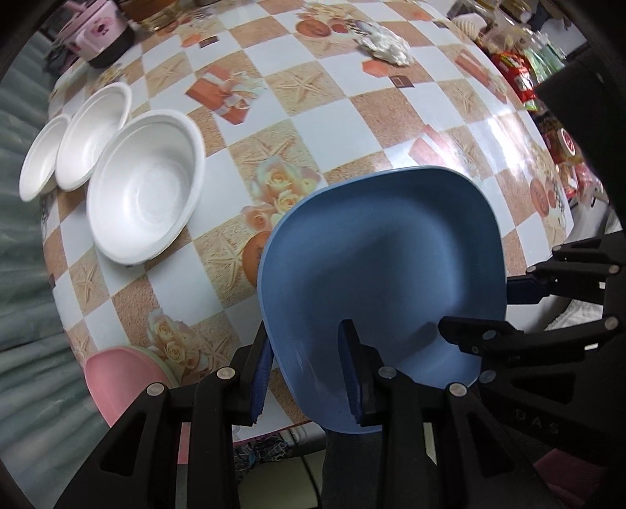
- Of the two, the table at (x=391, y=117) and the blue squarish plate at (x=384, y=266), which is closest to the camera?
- the blue squarish plate
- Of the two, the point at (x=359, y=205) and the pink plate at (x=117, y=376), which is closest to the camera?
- the point at (x=359, y=205)
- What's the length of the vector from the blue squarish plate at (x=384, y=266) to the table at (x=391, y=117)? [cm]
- 16.1 centimetres
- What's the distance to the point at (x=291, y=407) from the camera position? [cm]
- 19.2 centimetres
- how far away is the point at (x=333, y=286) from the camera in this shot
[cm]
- 13.0 centimetres
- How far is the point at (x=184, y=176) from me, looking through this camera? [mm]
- 190 millimetres
